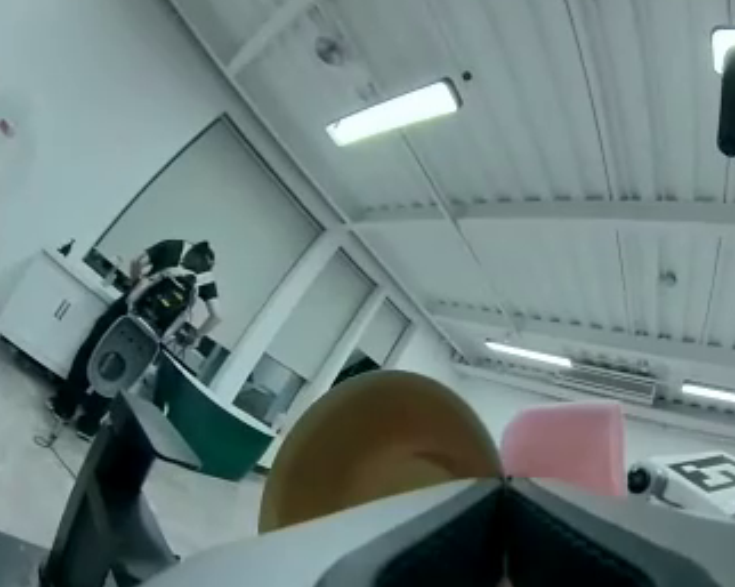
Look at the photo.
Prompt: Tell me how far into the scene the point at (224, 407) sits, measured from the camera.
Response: approx. 2.83 meters

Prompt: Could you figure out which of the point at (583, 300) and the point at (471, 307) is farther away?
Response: the point at (471, 307)

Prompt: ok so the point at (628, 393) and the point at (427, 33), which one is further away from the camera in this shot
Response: the point at (628, 393)

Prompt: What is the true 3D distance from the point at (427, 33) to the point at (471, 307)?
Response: approx. 3.26 meters

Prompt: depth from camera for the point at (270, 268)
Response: approx. 3.81 meters

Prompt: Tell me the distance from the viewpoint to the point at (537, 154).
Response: approx. 1.96 meters

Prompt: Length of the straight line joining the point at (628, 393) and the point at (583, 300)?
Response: approx. 1.53 meters

